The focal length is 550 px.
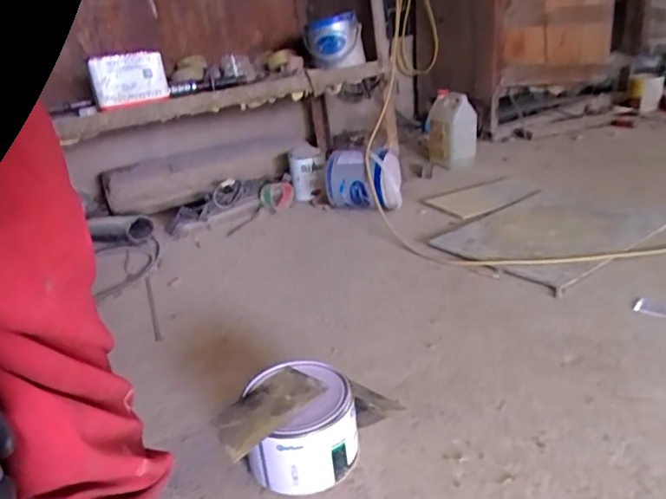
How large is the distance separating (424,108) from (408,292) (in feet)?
4.886

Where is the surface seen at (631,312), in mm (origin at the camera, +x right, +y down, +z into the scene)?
(499, 105, 925)

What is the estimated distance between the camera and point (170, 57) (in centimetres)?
166.9

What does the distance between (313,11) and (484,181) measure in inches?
29.17

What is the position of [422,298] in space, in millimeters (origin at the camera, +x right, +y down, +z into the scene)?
(163, 89, 1004)

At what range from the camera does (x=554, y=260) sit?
1071mm

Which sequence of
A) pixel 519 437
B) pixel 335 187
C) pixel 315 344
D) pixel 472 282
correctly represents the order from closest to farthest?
1. pixel 519 437
2. pixel 315 344
3. pixel 472 282
4. pixel 335 187

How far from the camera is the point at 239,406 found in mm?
642

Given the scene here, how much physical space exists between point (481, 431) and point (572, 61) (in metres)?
1.773

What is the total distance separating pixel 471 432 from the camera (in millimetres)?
689

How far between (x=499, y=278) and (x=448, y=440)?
0.448m

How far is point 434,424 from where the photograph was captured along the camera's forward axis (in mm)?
710

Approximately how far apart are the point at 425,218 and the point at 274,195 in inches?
18.03

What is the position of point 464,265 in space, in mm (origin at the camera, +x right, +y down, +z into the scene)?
(269, 33, 1134)

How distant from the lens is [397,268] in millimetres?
1124

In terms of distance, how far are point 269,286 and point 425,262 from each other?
0.332 meters

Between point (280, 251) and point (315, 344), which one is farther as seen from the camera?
point (280, 251)

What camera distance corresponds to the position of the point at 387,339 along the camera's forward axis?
3.016 ft

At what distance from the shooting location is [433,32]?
232.5 cm

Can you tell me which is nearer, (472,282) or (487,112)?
(472,282)

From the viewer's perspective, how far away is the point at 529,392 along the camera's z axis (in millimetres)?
748

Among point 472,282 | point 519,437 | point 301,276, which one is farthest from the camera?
point 301,276

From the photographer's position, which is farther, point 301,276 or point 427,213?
point 427,213
